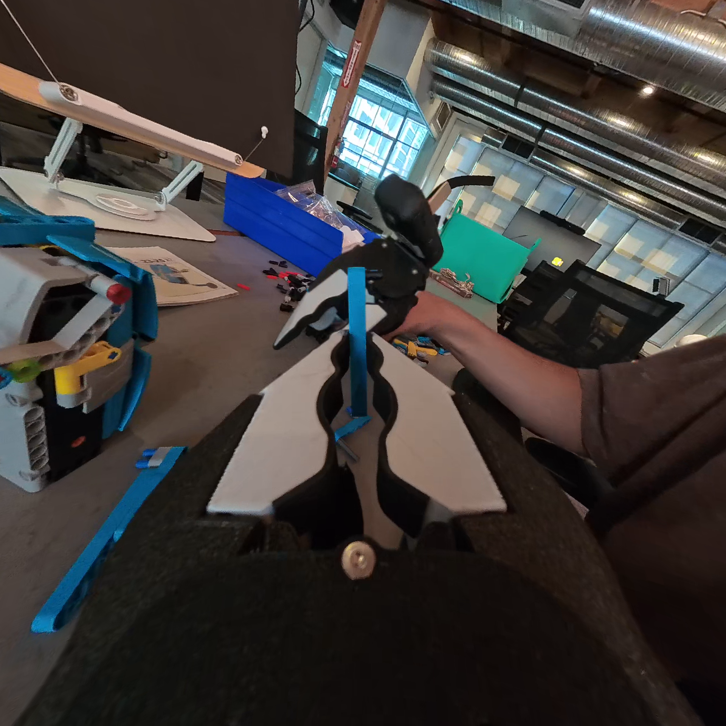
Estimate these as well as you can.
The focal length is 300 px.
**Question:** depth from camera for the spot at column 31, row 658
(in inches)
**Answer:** Around 4.3 in

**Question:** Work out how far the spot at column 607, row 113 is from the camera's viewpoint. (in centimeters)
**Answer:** Around 404.8 cm

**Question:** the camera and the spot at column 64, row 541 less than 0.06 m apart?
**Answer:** No

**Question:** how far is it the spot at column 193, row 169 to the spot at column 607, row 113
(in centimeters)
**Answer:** Around 585.5 cm

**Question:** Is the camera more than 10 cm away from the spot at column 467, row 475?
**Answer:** No

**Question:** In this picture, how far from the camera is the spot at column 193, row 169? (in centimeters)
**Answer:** Around 46.7 cm

